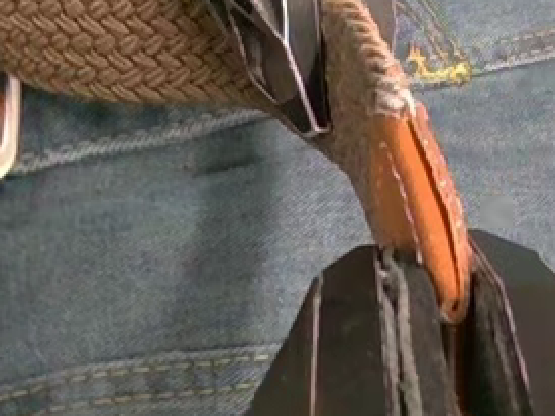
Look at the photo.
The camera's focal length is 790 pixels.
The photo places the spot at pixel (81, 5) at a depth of 16.8 centimeters.
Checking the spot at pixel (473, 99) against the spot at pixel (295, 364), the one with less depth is the spot at pixel (295, 364).
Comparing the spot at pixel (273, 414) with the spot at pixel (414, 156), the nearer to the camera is the spot at pixel (273, 414).
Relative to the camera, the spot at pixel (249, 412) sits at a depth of 7.1 centimeters.
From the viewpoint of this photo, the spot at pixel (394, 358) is 7.2 centimeters away.
